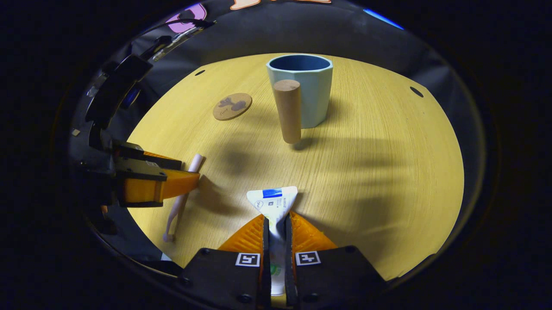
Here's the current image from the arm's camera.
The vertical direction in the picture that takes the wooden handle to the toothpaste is down.
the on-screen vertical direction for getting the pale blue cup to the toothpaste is down
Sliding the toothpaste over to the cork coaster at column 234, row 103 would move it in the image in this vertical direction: up.
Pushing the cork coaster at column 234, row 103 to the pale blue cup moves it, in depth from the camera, closer
